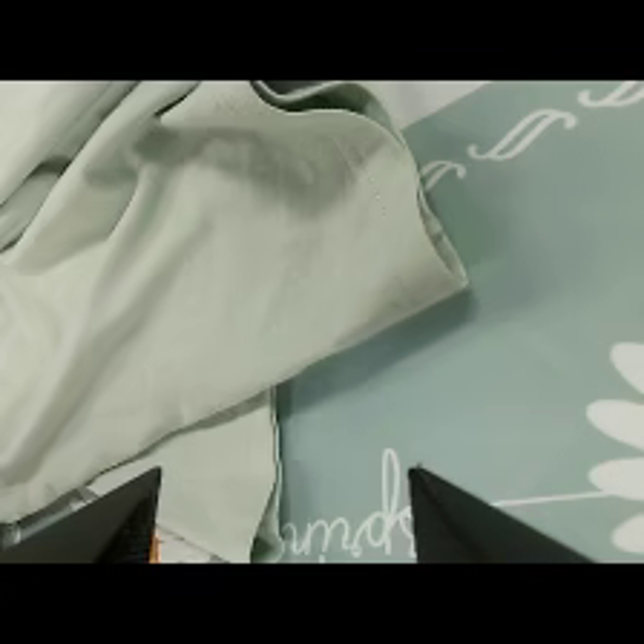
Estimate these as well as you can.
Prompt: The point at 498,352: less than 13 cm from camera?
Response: no

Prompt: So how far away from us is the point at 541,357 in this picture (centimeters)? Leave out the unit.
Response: 22.0

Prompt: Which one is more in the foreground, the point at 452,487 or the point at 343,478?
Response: point at 452,487

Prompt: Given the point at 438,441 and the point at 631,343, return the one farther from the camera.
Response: point at 438,441

